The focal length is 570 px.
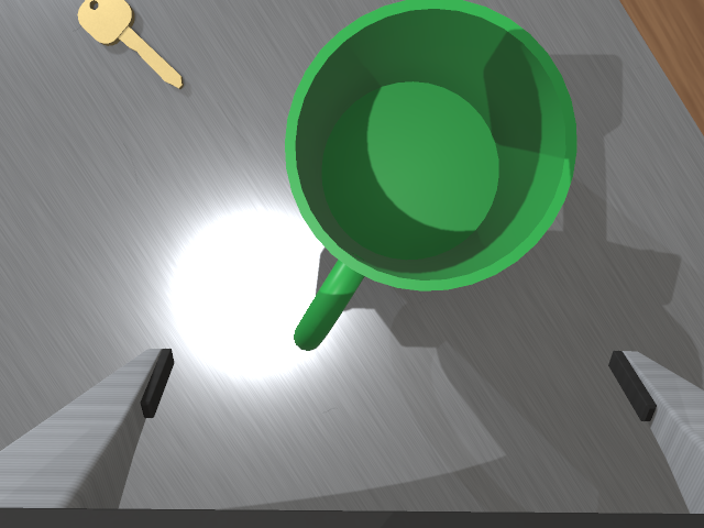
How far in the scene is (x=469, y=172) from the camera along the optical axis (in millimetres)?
240

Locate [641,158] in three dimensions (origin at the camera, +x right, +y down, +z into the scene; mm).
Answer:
(121, -44, 241)

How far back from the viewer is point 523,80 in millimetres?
174

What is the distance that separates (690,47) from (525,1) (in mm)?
70

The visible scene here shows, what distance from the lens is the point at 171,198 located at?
24.9 cm

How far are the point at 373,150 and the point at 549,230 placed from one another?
8.2cm

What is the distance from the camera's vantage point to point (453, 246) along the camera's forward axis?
0.24 metres

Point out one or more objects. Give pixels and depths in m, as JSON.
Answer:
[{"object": "mug", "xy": [426, 151], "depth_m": 0.240}, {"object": "key", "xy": [118, 29], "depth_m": 0.241}]

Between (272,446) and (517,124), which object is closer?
(517,124)

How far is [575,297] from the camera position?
0.25 meters

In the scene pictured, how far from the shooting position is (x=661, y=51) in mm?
237

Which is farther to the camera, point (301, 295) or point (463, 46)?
point (301, 295)

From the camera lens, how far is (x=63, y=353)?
10.09 inches

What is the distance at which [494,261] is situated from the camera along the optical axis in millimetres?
162

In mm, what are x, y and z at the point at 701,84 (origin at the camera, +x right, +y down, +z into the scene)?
(143, -74, 238)

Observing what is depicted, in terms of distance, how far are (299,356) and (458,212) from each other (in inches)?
3.68

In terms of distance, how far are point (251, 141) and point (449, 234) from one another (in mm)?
94
